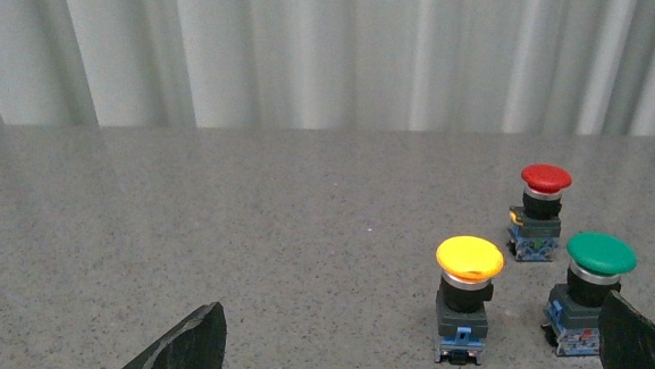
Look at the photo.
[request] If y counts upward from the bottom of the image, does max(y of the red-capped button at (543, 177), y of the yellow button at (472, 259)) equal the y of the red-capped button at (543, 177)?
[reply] Yes
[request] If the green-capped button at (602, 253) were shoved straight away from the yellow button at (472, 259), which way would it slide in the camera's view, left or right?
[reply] Right
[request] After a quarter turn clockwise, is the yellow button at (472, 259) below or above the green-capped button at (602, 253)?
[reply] Above
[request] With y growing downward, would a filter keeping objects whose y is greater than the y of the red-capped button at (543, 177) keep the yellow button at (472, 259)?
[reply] Yes
